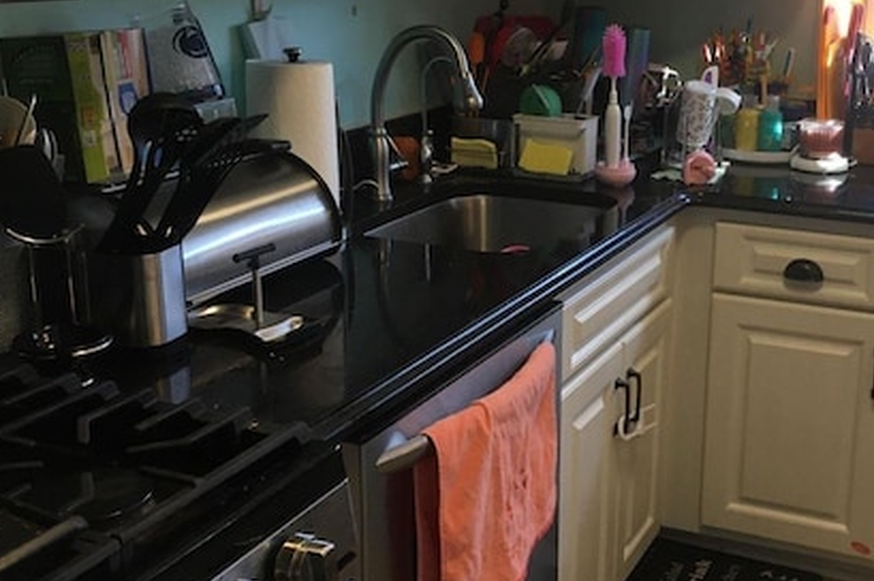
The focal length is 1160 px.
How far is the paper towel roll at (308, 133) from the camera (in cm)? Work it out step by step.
Edges: (328, 62), (335, 201)
True size across the view ~ 23.6 cm
Size in the image = sqrt((335 - 328)**2 + (201 - 62)**2) = 139 px
Depth = focal length * true size / size in the image = 1160 * 23.6 / 139 = 196.9 cm
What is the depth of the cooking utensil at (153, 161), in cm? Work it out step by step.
Edges: (178, 93), (105, 249)
True size across the view ~ 21.3 cm
Size in the image = sqrt((178 - 105)**2 + (249 - 93)**2) = 172 px
Depth = focal length * true size / size in the image = 1160 * 21.3 / 172 = 143.7 cm
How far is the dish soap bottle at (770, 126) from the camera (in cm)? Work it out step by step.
Edges: (771, 95), (770, 151)
True size across the view ~ 13.7 cm
Size in the image = sqrt((771 - 770)**2 + (151 - 95)**2) = 56 px
Depth = focal length * true size / size in the image = 1160 * 13.7 / 56 = 283.8 cm
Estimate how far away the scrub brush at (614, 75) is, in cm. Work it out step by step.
Edges: (615, 25), (610, 169)
True size across the view ~ 32.2 cm
Size in the image = sqrt((615 - 610)**2 + (169 - 25)**2) = 144 px
Depth = focal length * true size / size in the image = 1160 * 32.2 / 144 = 259.4 cm
